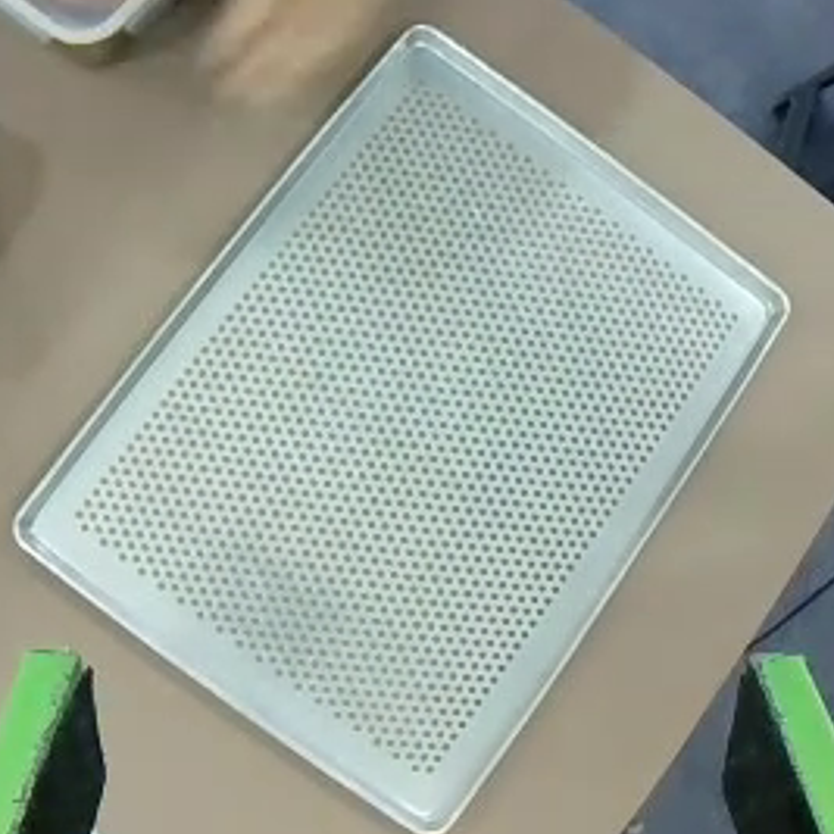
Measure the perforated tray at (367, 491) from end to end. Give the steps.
True size ~ 40.7 cm
Opposite edges: (216, 692), (614, 162)
Size in pixels = sqrt((614 - 216)**2 + (692 - 162)**2) = 663 px
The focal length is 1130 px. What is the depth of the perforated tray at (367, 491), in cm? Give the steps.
Depth = focal length * true size / size in pixels = 1130 * 40.7 / 663 = 69.4 cm
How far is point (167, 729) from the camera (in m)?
0.620
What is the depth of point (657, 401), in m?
0.693
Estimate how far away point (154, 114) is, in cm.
68.0
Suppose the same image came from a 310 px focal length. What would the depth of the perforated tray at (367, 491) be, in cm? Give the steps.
Depth = focal length * true size / size in pixels = 310 * 40.7 / 663 = 19.0 cm
